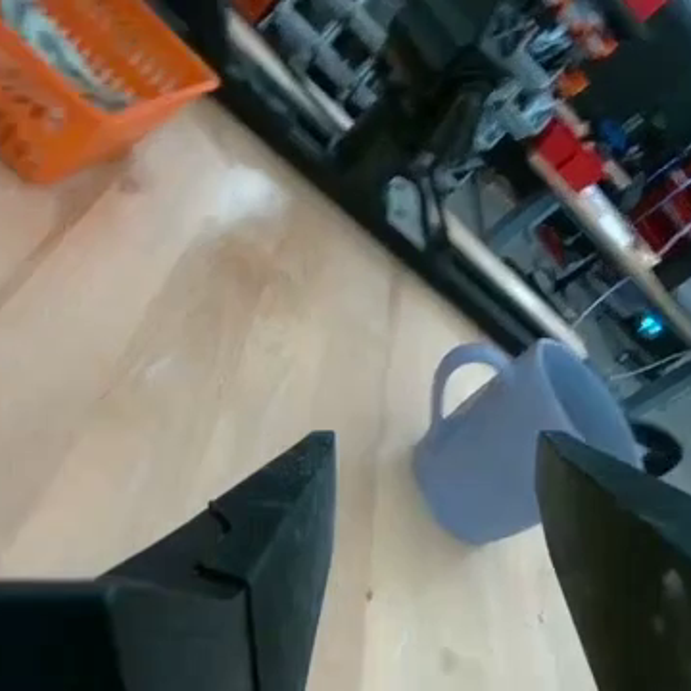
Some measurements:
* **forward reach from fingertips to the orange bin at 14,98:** 17.0 cm
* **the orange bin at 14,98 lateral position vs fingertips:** left 15.5 cm
